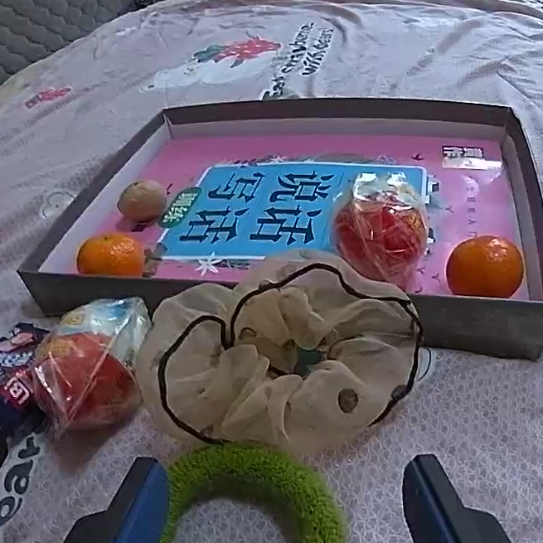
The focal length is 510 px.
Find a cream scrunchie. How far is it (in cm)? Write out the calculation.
Location: (278, 369)
Endpoints: (151, 413), (413, 309)
Size in pixels = sqrt((413 - 151)^2 + (413 - 309)^2) = 282 px
True size: about 11.1 cm
Depth = focal length * true size / size in pixels = 510 * 11.1 / 282 = 20.1 cm
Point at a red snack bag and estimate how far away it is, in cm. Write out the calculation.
Location: (379, 228)
Endpoints: (345, 205), (427, 247)
Size in pixels = sqrt((427 - 345)^2 + (247 - 205)^2) = 92 px
True size: about 4.6 cm
Depth = focal length * true size / size in pixels = 510 * 4.6 / 92 = 25.5 cm
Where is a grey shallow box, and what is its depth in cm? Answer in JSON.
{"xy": [493, 327], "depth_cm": 22.0}
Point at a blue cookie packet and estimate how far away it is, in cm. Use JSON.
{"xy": [0, 378], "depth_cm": 23.1}
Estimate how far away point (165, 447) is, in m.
0.21
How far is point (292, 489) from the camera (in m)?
0.17
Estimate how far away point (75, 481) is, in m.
0.20
